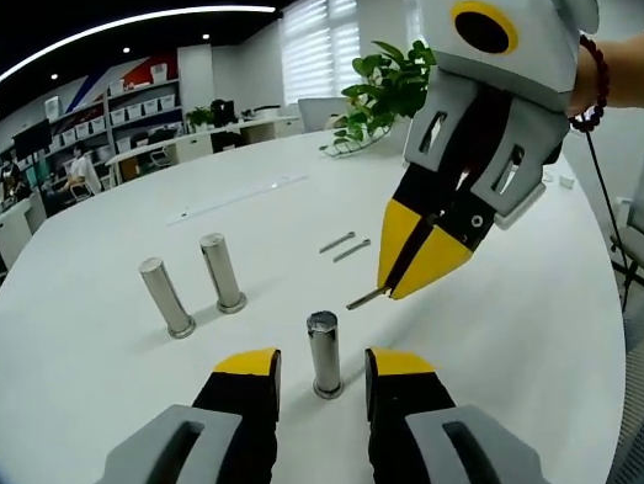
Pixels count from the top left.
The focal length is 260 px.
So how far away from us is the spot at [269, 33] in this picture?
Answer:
3.604 meters.
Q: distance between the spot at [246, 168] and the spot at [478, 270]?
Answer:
0.591 meters.
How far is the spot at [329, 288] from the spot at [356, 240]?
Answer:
0.086 meters.
